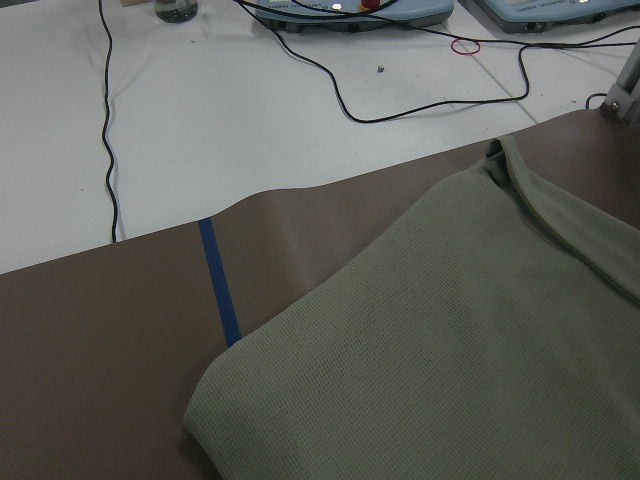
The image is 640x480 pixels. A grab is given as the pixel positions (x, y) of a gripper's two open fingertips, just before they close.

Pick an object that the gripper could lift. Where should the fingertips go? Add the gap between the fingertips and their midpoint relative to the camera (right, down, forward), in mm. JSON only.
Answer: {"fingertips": [[475, 171], [525, 149]], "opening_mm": 51, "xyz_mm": [146, -67, 378]}

